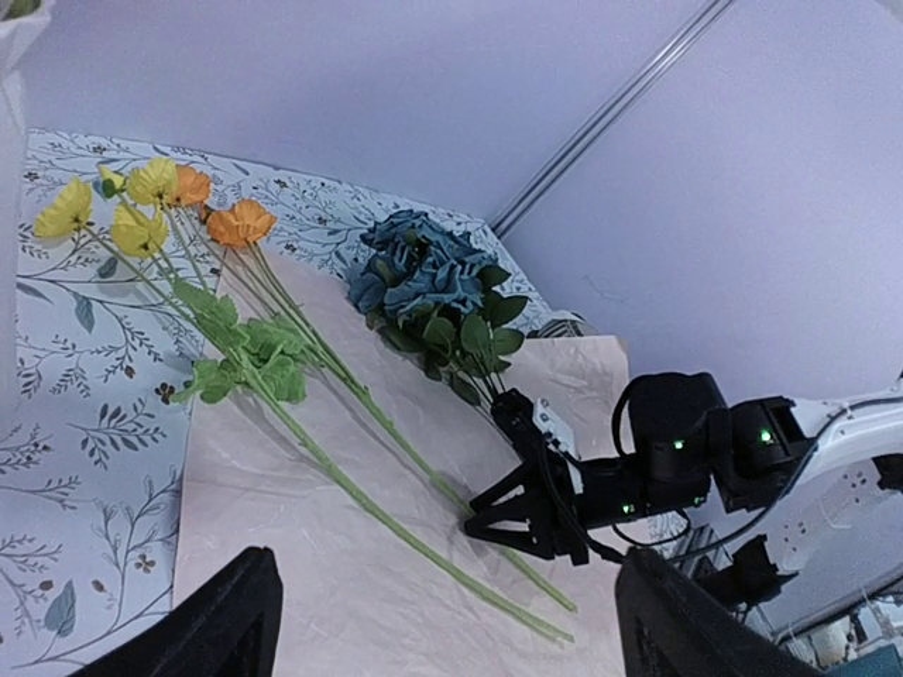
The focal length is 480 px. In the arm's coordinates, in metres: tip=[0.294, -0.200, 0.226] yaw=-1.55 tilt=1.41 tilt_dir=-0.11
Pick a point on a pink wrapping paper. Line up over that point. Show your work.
Pink wrapping paper: at (371, 610)
Going straight down, the gripper lands at: (205, 670)
Offset right in the image ≈ 0.101 m
Offset up in the image ≈ 0.072 m
Image right, in the arm's axes = (cos(yaw), sin(yaw)) = (cos(-1.55), sin(-1.55)) = (0.021, -1.000)
Image up, in the arm's axes = (-sin(yaw), cos(yaw)) = (1.000, 0.021)
Move = offset right × image right + offset up × image up = 0.101 × (0.021, -1.000) + 0.072 × (1.000, 0.021) = (0.074, -0.099) m
Goal = tip + move = (0.294, -0.200) + (0.074, -0.099) = (0.368, -0.299) m
Length of the move = √(0.074² + (-0.099)²) = 0.124 m
Lined up before the move (within 0.02 m)? 0.124 ≥ 0.02, so no
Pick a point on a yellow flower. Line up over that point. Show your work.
Yellow flower: at (67, 215)
Going straight down, the gripper lands at: (205, 670)
Offset right in the image ≈ -0.231 m
Offset up in the image ≈ 0.238 m
Image right, in the arm's axes = (cos(yaw), sin(yaw)) = (cos(-1.55), sin(-1.55)) = (0.021, -1.000)
Image up, in the arm's axes = (-sin(yaw), cos(yaw)) = (1.000, 0.021)
Move = offset right × image right + offset up × image up = -0.231 × (0.021, -1.000) + 0.238 × (1.000, 0.021) = (0.233, 0.236) m
Goal = tip + move = (0.294, -0.200) + (0.233, 0.236) = (0.527, 0.036) m
Length of the move = √(0.233² + 0.236²) = 0.332 m
Lined up before the move (within 0.02 m)? 0.332 ≥ 0.02, so no
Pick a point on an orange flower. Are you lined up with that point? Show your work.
Orange flower: at (246, 224)
Going straight down, the gripper lands at: (205, 670)
Offset right in the image ≈ -0.102 m (measured in the arm's xy plane; from this camera angle, the point appears right of the landing spot)
Offset up in the image ≈ 0.340 m
Image right, in the arm's axes = (cos(yaw), sin(yaw)) = (cos(-1.55), sin(-1.55)) = (0.021, -1.000)
Image up, in the arm's axes = (-sin(yaw), cos(yaw)) = (1.000, 0.021)
Move = offset right × image right + offset up × image up = -0.102 × (0.021, -1.000) + 0.340 × (1.000, 0.021) = (0.338, 0.109) m
Goal = tip + move = (0.294, -0.200) + (0.338, 0.109) = (0.632, -0.091) m
Length of the move = √(0.338² + 0.109²) = 0.355 m
Lined up (within 0.02 m)? 0.355 ≥ 0.02, so no
